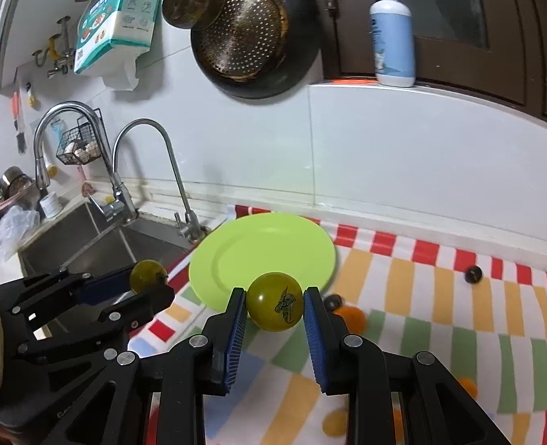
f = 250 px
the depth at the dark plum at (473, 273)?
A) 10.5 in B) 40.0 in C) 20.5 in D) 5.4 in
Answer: A) 10.5 in
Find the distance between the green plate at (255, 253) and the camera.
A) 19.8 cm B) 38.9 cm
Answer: B) 38.9 cm
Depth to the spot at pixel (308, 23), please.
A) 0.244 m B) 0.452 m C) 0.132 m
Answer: A) 0.244 m
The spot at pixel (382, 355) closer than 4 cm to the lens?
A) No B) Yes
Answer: A) No
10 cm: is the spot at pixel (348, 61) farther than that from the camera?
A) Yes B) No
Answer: A) Yes
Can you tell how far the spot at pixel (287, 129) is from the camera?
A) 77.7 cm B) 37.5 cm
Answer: B) 37.5 cm
